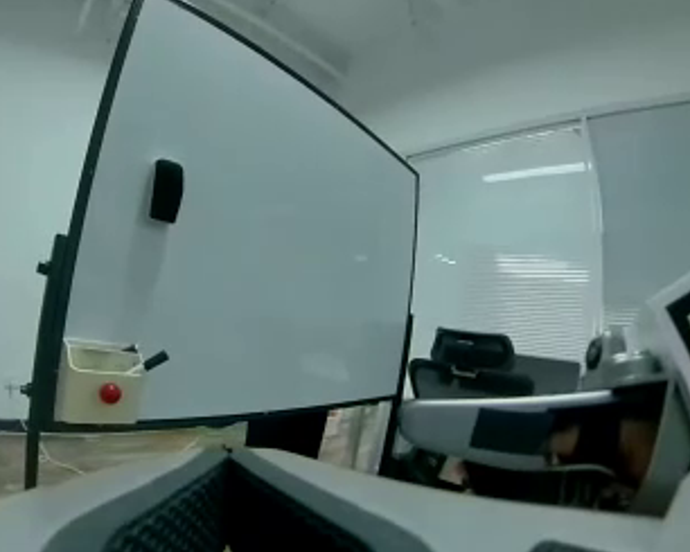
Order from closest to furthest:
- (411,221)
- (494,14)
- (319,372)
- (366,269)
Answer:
(319,372) < (366,269) < (411,221) < (494,14)

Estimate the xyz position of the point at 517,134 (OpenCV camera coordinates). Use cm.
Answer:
(119.6, -92.4, 226.5)

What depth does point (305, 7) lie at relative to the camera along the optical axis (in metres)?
2.559

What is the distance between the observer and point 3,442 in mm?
1236

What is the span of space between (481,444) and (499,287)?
88.82 inches

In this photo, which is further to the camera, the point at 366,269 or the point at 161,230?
the point at 366,269

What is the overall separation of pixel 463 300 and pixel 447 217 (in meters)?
0.588

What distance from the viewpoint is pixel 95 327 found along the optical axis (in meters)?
0.447

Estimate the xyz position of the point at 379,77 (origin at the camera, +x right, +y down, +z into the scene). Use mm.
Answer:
(412, -1829, 3054)

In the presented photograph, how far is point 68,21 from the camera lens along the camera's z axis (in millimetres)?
1574

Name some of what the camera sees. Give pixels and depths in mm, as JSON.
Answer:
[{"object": "whiteboard marker", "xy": [154, 363], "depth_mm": 435}]

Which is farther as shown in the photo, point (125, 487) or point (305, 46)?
point (305, 46)

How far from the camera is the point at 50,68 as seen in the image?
1.510 metres

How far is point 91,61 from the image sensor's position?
1751 millimetres

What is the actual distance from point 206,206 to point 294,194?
26.4 cm

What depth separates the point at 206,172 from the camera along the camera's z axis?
2.054 feet

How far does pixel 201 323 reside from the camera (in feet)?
2.032

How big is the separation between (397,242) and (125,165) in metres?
0.981
